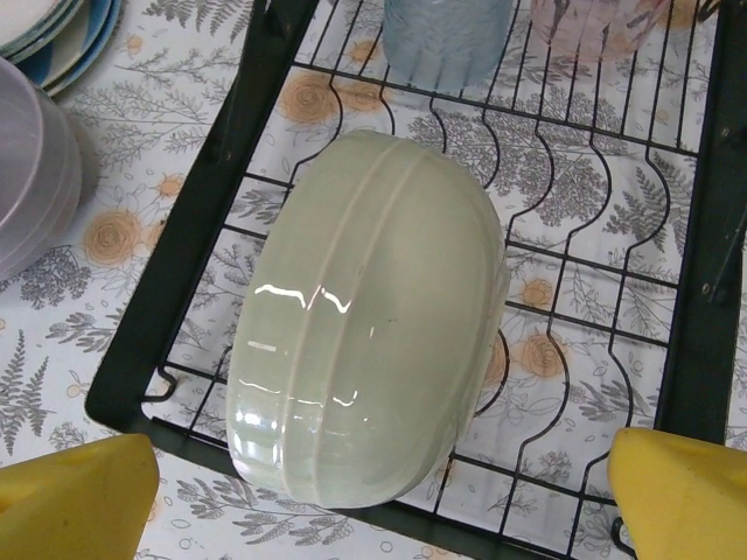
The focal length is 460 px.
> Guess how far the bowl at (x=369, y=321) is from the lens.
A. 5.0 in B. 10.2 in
A
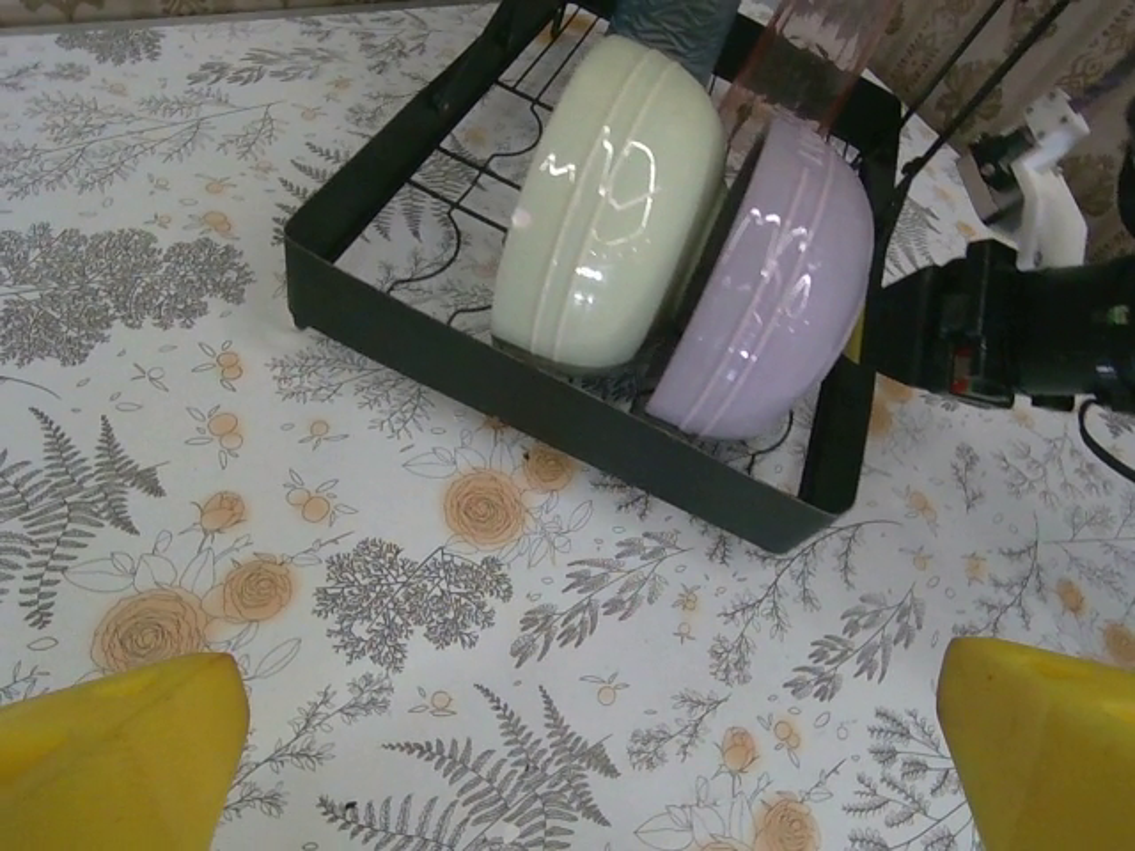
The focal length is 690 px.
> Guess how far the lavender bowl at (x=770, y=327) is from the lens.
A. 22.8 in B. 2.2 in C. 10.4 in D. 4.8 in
C
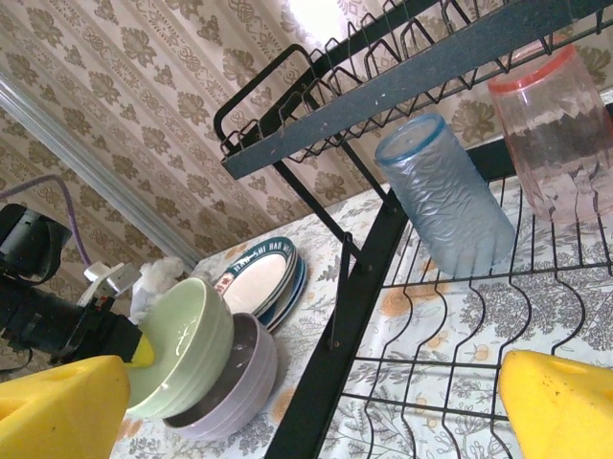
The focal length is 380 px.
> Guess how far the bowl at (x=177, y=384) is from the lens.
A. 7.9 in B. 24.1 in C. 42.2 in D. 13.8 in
D
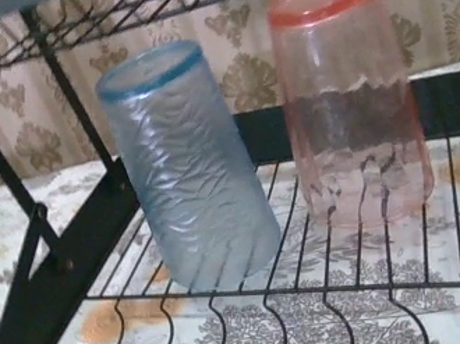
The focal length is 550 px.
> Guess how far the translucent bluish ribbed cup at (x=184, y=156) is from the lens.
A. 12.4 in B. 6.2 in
A
